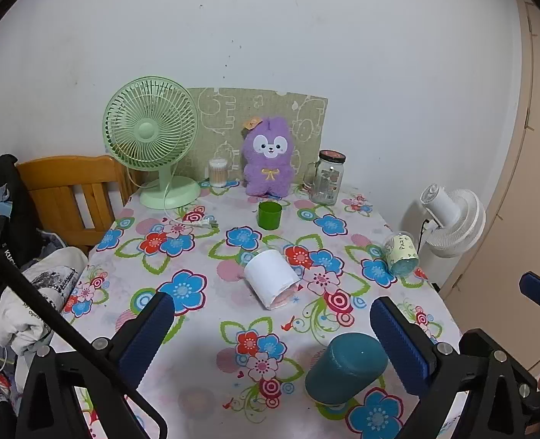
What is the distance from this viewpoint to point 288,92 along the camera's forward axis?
59.8 centimetres

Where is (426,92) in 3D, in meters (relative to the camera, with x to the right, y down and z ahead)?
(0.549, -0.452, 0.607)

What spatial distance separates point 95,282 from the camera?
331 mm

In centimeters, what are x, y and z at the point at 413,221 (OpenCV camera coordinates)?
(63.3, 0.3, 90.4)

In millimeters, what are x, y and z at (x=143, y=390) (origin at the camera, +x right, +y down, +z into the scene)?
(-159, 213, 205)

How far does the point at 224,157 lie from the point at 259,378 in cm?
59.4

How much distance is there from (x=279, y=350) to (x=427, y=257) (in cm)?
117.6

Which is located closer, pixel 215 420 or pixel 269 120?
pixel 215 420

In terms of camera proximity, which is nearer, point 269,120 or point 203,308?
point 203,308

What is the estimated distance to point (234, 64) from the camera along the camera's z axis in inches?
21.10

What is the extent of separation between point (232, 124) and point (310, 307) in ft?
1.73

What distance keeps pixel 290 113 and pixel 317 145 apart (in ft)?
0.43

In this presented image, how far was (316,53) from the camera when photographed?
0.54m

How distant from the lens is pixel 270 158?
0.60 m

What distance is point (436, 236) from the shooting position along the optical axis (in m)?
0.72

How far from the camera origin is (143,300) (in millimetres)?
326

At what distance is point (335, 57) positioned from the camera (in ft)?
1.78

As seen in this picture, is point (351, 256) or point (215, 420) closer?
point (215, 420)

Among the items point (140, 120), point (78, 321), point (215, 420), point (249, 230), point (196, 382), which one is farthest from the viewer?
point (249, 230)

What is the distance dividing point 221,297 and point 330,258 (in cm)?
22.8

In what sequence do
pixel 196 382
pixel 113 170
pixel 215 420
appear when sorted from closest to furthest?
pixel 215 420, pixel 196 382, pixel 113 170

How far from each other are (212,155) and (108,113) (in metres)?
0.34

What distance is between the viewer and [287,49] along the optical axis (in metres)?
0.53
